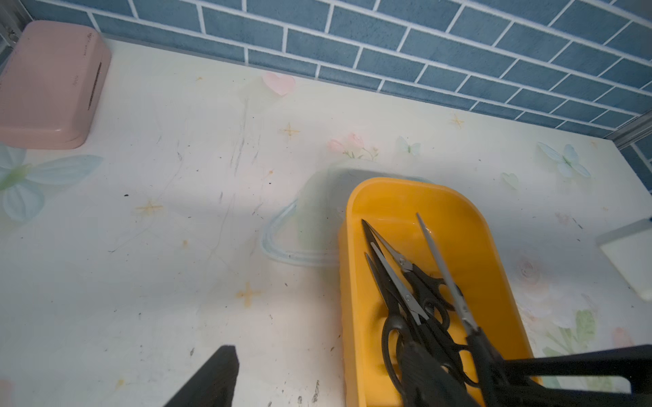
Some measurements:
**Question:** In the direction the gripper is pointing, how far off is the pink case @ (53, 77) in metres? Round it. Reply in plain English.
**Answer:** About 0.23 m.

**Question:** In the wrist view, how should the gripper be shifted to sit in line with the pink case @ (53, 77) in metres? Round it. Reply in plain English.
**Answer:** 0.30 m left and 0.10 m up.

